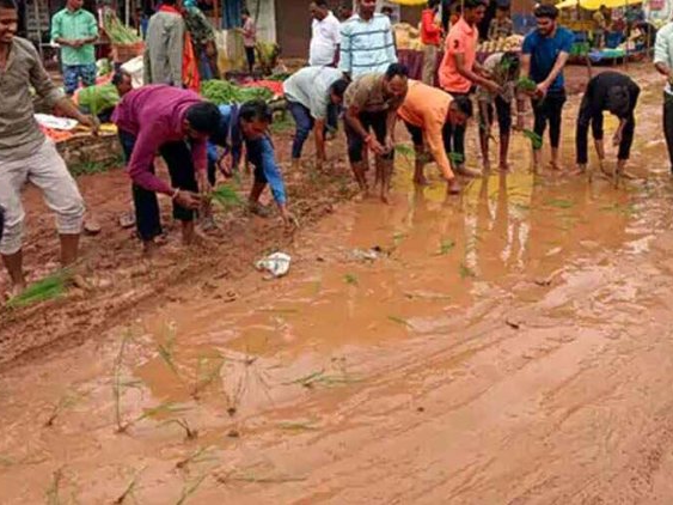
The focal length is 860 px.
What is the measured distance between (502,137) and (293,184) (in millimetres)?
2084

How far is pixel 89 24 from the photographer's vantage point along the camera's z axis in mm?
9417

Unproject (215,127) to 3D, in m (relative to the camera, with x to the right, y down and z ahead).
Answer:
(-0.72, -0.75, 5.14)

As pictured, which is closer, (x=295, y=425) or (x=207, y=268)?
(x=295, y=425)

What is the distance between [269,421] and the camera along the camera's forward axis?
364 centimetres

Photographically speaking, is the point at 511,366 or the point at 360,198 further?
the point at 360,198

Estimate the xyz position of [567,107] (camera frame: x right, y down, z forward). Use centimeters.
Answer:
(346, -218, 1277)

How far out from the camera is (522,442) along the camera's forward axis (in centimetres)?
346

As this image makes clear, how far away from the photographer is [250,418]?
3.67 m

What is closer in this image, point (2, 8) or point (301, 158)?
point (2, 8)

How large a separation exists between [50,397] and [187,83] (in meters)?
4.19

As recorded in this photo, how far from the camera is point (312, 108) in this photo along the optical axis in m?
7.88

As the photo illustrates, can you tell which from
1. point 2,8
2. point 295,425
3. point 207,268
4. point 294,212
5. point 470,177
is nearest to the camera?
point 295,425

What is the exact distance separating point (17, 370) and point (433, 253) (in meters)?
2.83

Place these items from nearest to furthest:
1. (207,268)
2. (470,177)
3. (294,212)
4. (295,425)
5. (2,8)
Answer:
(295,425), (2,8), (207,268), (294,212), (470,177)

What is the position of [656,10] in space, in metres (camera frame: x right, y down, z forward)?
(8.07, -6.10, 21.39)

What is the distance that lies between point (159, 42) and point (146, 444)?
4.47 metres

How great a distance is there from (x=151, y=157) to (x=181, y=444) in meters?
2.27

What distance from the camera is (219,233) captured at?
243 inches

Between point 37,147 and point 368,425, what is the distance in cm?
258

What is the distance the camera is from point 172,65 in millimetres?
7190

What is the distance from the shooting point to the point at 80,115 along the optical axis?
5103mm

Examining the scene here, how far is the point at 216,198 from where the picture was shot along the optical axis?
19.3 ft
